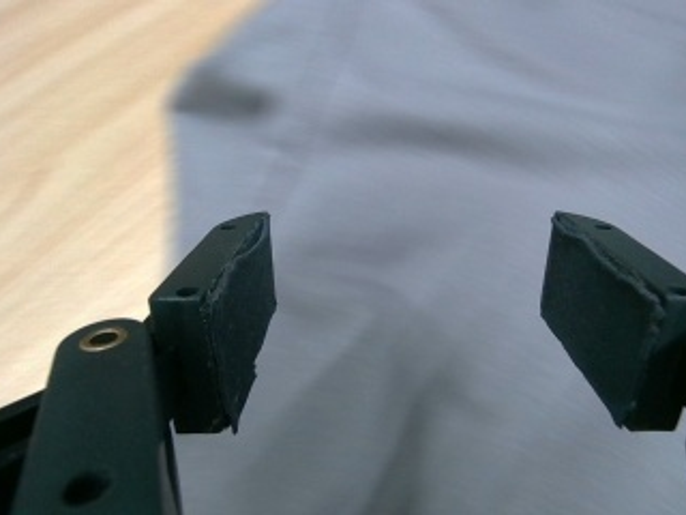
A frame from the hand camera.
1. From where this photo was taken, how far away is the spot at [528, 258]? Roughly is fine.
I'd say 16 centimeters.
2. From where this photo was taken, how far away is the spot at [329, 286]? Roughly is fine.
I'd say 17 centimeters.
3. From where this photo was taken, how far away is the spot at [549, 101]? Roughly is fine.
I'd say 20 centimeters.
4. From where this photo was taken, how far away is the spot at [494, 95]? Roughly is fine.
I'd say 20 centimeters.
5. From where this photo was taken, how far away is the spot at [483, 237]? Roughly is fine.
I'd say 17 centimeters.
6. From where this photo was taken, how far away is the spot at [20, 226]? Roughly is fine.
I'd say 19 centimeters.
